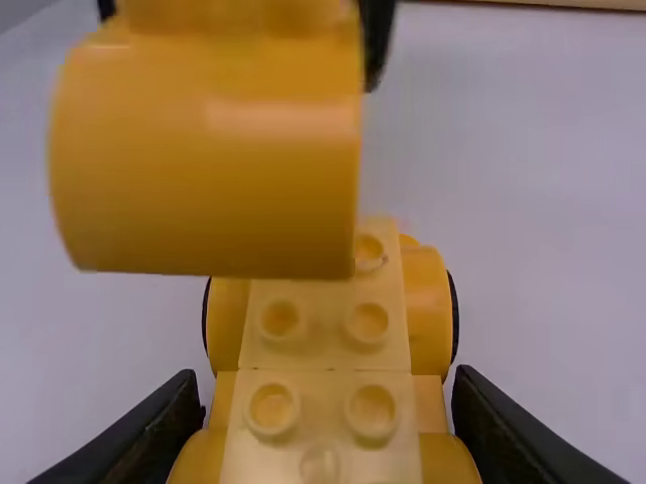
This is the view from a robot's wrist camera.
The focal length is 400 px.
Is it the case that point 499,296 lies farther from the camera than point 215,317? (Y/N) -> Y.
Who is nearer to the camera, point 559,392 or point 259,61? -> Point 259,61.
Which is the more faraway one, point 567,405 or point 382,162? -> Point 382,162.
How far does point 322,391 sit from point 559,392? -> 3.4 inches.
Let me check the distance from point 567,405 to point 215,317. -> 3.9 inches.
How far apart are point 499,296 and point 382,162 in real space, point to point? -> 3.2 inches.
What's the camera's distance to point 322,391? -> 2.4 inches.
